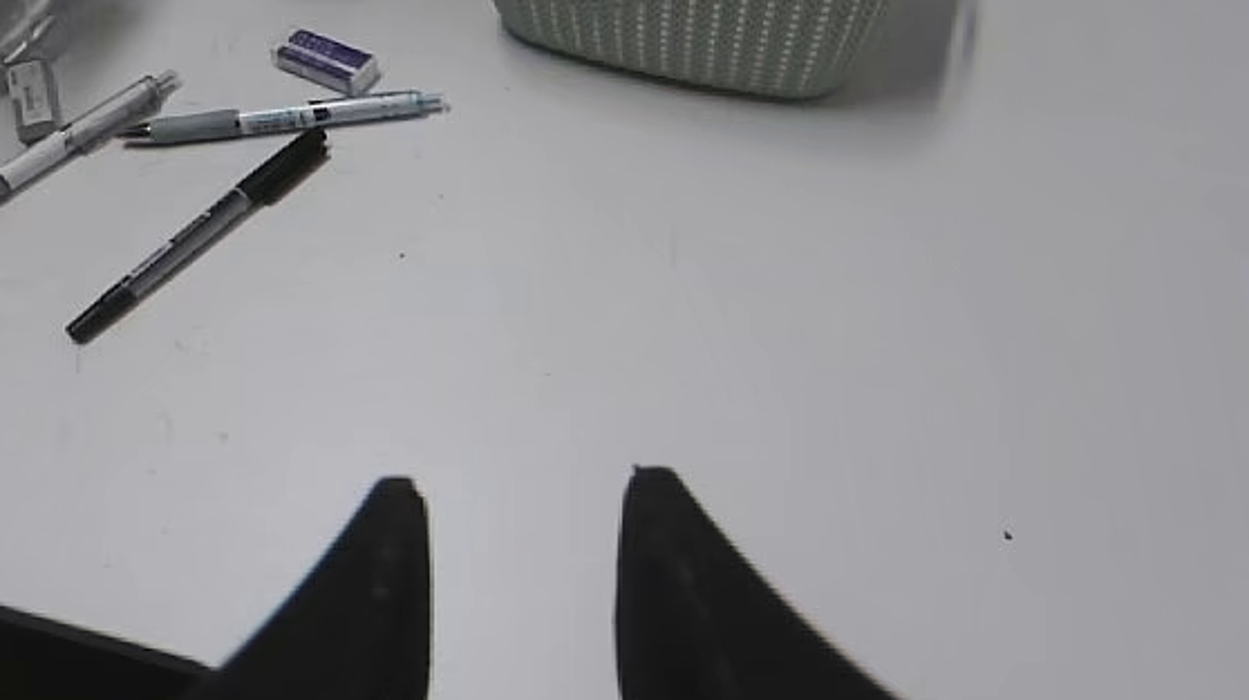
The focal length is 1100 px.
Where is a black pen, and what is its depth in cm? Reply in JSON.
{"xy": [276, 177], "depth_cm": 46.8}
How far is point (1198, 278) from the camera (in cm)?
42.6
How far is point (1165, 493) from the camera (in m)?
0.370
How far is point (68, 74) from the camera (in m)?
0.521
